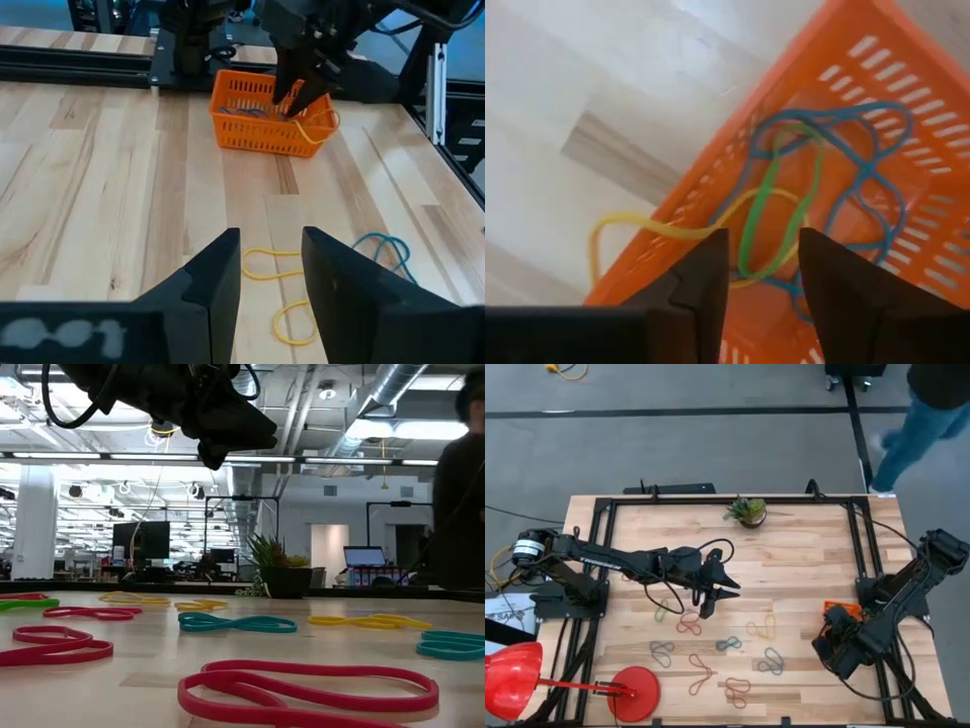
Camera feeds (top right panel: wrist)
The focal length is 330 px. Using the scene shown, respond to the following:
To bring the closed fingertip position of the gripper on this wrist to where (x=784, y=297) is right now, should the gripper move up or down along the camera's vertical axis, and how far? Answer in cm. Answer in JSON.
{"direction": "down", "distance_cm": 4.0}

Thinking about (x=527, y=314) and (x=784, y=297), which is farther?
(x=784, y=297)

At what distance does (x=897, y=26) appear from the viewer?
0.354 feet

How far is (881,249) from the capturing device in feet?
0.544

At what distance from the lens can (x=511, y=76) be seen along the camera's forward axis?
152 mm

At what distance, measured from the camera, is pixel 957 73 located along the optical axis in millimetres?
110

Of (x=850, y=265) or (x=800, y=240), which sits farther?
(x=800, y=240)

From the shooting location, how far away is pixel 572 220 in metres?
0.158

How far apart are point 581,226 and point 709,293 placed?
4.44 inches

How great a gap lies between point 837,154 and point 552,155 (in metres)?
0.138

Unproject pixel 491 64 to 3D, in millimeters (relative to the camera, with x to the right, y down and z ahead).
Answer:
(-108, -54, 151)

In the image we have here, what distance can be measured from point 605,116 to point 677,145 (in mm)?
36

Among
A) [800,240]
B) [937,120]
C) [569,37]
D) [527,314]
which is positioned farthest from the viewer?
[569,37]

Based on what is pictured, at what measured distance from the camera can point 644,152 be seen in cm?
15.9

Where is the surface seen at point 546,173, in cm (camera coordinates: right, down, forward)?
(-8.6, -0.4, 15.6)

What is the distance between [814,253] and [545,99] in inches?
5.47

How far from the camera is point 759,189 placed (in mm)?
162

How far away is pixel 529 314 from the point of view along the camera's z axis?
36 millimetres

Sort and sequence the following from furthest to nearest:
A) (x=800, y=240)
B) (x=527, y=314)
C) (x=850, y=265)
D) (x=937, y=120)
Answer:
1. (x=937, y=120)
2. (x=800, y=240)
3. (x=850, y=265)
4. (x=527, y=314)

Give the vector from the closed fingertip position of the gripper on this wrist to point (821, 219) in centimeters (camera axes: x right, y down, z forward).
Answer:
(3.5, -0.1, 5.6)

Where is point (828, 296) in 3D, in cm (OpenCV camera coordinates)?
(2.5, 2.8, 8.0)

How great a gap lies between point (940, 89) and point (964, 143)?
3.0cm

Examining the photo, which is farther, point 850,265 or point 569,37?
point 569,37

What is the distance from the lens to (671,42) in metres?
0.157

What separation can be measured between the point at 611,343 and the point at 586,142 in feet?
0.448

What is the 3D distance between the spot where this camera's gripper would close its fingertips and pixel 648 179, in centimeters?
7.5

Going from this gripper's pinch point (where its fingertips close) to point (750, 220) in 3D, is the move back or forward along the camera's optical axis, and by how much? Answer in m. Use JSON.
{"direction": "forward", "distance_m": 0.053}
